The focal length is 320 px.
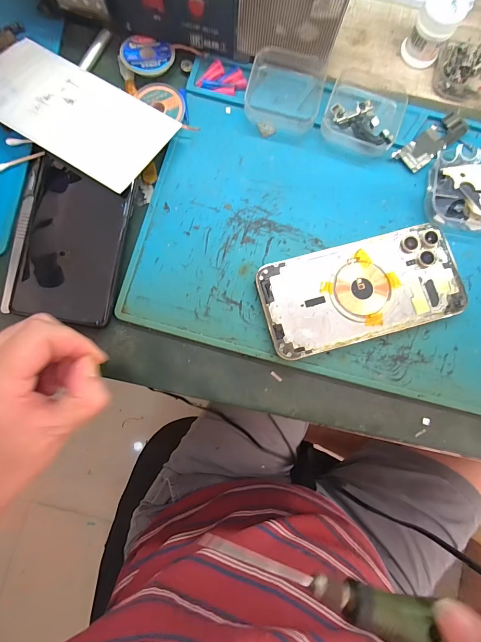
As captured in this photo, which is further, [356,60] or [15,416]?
[356,60]

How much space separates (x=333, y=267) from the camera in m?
0.254

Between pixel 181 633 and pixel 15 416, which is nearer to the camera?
pixel 15 416

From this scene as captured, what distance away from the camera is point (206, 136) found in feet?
0.897

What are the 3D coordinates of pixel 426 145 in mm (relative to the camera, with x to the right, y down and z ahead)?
(161, -152, 274)

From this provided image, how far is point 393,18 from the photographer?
30.1cm

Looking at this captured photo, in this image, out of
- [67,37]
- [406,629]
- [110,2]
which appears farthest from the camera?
[67,37]

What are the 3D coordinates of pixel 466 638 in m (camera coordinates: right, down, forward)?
(0.088, 0.123, 0.123)

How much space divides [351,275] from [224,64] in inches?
8.52

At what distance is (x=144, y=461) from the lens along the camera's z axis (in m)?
0.594

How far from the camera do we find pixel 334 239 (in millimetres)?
266

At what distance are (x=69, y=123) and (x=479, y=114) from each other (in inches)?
13.89

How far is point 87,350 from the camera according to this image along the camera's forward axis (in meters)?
0.202

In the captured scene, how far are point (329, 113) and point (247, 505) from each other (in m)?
0.400

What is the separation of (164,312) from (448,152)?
27.1 cm

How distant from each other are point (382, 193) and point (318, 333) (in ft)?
0.444

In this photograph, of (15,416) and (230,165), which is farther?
(230,165)

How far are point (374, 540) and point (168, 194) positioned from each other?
0.530 m

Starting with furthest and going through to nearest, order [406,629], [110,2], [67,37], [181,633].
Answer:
[67,37], [110,2], [181,633], [406,629]

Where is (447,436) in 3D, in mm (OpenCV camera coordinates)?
(162, 90, 247)

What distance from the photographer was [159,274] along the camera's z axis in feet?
0.842

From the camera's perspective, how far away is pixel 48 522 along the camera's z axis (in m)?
0.925

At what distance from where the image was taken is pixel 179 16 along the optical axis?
250 mm
